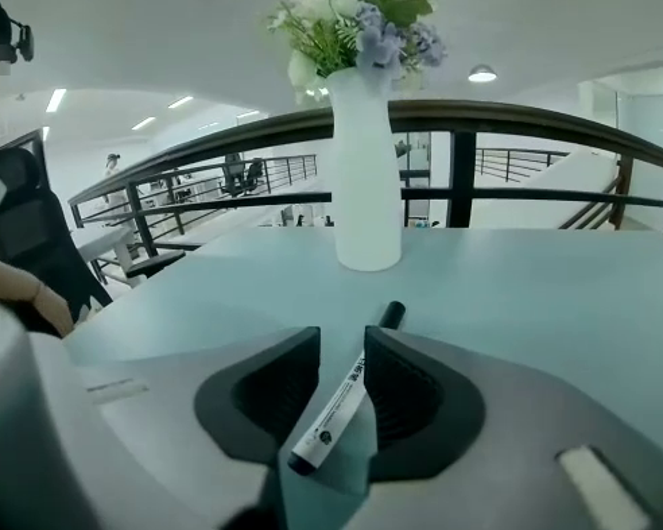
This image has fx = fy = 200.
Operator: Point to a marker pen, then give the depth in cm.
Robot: x=336, y=406, 12.8 centimetres
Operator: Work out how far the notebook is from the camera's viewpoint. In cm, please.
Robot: Notebook not visible
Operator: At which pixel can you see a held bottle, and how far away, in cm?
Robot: Not in the image
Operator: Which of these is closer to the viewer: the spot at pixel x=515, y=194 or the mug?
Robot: No mug in view
